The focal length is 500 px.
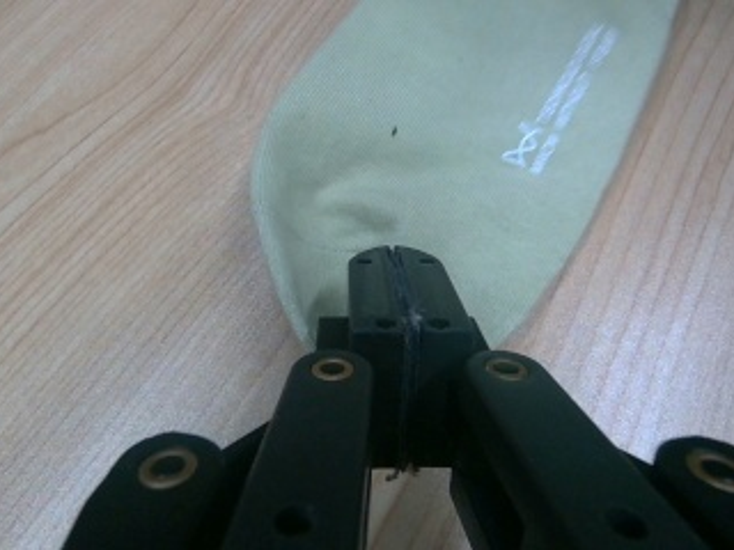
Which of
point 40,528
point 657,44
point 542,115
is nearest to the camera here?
point 40,528

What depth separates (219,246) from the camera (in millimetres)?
122

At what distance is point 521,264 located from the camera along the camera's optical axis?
10.4 centimetres

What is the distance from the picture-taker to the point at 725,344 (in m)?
0.111

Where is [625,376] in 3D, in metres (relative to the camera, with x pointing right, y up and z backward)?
(0.055, -0.022, -0.109)

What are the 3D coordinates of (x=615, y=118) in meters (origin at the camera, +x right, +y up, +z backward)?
(0.066, 0.042, -0.134)

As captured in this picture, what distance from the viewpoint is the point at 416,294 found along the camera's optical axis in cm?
8.5

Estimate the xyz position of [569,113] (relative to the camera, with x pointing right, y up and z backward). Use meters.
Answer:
(0.049, 0.039, -0.122)

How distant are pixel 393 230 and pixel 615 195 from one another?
2.40 inches

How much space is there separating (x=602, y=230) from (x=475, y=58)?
0.053 m

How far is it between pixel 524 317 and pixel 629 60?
87mm

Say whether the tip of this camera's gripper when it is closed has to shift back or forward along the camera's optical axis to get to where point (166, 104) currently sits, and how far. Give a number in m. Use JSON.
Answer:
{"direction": "forward", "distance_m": 0.028}

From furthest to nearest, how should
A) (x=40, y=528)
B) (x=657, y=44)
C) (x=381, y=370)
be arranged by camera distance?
(x=657, y=44), (x=40, y=528), (x=381, y=370)

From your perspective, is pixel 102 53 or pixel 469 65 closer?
pixel 469 65

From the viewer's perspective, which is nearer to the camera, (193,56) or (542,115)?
(542,115)

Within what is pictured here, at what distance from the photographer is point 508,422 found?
6.1 cm

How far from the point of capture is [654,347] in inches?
4.38

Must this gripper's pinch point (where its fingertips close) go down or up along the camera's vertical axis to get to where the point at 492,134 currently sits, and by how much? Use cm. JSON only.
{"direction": "up", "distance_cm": 4.1}

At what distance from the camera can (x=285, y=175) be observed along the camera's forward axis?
0.362ft

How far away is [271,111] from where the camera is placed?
0.132m

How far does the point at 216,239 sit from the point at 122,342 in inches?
1.29

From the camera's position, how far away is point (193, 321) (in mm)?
115

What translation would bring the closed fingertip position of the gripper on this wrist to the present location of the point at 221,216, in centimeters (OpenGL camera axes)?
(-4.2, 2.3, -1.2)

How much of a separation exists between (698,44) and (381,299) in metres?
0.133

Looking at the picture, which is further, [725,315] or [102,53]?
[102,53]

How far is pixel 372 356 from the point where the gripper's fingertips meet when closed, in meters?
0.038

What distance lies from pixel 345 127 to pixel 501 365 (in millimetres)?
68
